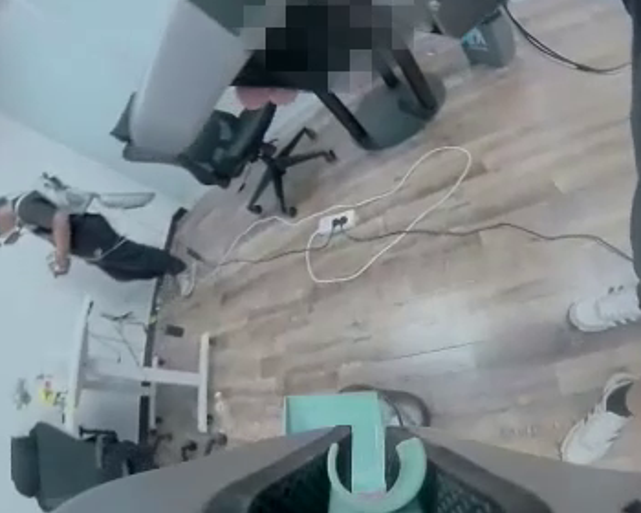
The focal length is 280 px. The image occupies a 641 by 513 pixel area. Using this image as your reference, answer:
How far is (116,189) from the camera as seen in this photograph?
2428 millimetres

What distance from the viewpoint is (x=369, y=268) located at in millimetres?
1071

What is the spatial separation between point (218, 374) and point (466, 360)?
134.1 centimetres

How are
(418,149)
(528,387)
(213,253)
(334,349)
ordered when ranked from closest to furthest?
1. (528,387)
2. (334,349)
3. (418,149)
4. (213,253)

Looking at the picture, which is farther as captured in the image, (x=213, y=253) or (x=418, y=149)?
(x=213, y=253)

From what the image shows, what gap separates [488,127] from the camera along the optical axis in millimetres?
957

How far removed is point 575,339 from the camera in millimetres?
522

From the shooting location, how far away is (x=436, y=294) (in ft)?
2.776

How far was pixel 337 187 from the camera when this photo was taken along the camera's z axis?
4.580 ft

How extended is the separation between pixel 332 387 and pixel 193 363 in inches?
47.49

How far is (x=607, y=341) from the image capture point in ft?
1.519

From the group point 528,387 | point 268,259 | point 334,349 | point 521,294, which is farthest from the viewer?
point 268,259

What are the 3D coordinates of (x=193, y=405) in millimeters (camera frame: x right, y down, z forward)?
(-839, 919, 1565)

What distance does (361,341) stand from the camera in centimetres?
96.4

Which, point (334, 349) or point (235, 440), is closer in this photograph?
point (334, 349)

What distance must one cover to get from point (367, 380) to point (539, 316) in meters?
0.597

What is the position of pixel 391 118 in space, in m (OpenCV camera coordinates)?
(0.342, -0.722, 1.339)

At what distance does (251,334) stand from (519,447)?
126.3 centimetres

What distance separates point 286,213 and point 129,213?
6.544 feet

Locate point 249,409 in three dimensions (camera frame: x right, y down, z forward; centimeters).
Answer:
(-36.2, 72.8, 121.7)

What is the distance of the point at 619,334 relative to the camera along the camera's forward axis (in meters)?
0.446

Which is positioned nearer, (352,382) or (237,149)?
(352,382)

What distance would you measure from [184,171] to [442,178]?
93.32 inches
